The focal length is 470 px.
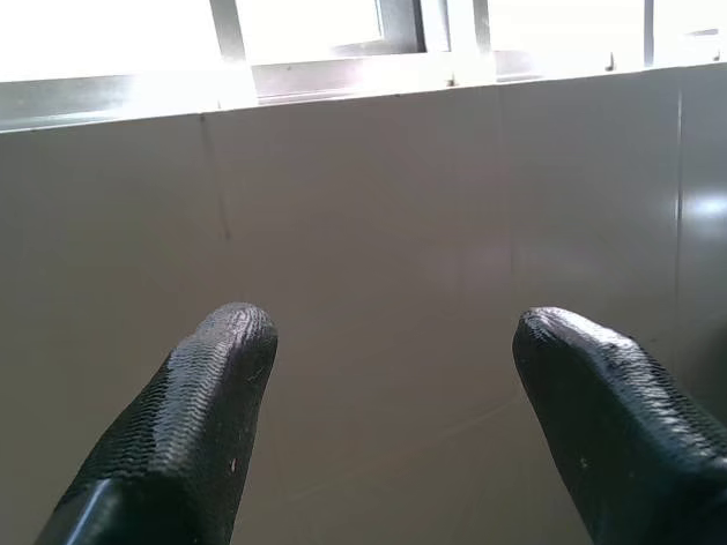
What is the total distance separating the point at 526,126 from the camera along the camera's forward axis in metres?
0.343

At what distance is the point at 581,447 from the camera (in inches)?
2.94

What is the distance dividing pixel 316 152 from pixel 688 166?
362 mm

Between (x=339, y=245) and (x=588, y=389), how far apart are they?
0.234m

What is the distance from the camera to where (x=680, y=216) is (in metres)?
0.439

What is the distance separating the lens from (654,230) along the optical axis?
1.400 feet

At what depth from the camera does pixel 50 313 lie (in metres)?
0.240

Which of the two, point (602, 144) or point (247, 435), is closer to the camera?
point (247, 435)

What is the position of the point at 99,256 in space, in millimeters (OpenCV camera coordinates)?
(-137, -8, 243)

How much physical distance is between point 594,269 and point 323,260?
0.250 m

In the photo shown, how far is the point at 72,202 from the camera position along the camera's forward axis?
233 mm

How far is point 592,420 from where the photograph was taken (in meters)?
0.072

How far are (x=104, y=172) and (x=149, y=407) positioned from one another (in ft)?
0.699

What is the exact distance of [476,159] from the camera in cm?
33.0

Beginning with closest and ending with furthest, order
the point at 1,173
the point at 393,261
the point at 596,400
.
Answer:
the point at 596,400
the point at 1,173
the point at 393,261

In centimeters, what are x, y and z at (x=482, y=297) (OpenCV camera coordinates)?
(9.1, 1.9, 35.9)

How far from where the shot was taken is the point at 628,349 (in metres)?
0.074

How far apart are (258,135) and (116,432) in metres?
0.227

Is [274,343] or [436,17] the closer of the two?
[274,343]

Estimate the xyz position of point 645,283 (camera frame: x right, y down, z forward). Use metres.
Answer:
(0.265, 0.010, 0.438)

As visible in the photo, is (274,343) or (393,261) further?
(393,261)

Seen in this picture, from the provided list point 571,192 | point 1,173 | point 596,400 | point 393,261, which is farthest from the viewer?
point 571,192

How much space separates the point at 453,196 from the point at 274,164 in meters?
0.128
